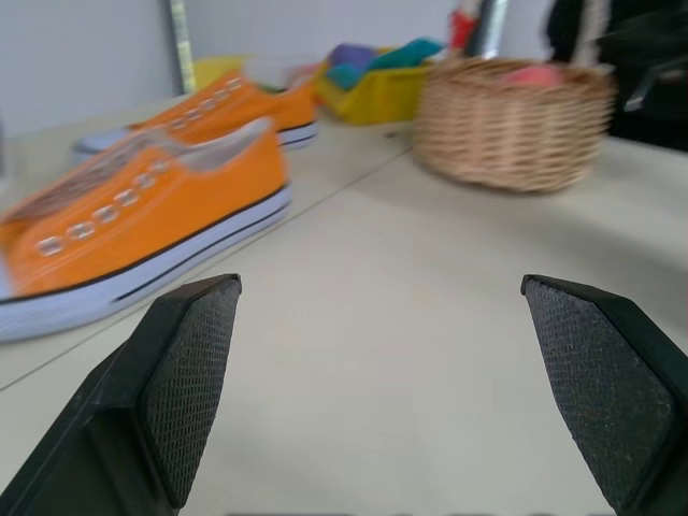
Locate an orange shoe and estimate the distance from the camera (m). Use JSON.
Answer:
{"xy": [118, 230], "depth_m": 0.273}

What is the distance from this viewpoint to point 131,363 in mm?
63

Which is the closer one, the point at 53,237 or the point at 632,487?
the point at 632,487

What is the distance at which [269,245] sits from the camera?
1.124 feet

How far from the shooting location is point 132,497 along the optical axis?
6.0 centimetres

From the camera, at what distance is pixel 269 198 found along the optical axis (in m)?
0.363

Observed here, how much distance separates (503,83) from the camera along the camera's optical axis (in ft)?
1.289

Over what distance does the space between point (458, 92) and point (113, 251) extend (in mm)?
340

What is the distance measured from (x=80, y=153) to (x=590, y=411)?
51.0 cm

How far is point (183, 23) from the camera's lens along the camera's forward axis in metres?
0.888

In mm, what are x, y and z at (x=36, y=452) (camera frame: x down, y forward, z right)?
(25, 54, -40)

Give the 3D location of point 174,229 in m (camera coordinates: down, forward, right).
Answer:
(-0.021, 0.299, -0.120)

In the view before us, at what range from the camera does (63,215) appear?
270 mm

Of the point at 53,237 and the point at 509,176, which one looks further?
the point at 509,176

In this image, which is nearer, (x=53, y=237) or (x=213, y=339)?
(x=213, y=339)

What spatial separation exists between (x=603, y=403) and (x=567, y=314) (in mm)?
17

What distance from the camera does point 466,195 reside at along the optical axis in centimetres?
43.9

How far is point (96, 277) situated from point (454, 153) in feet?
1.130
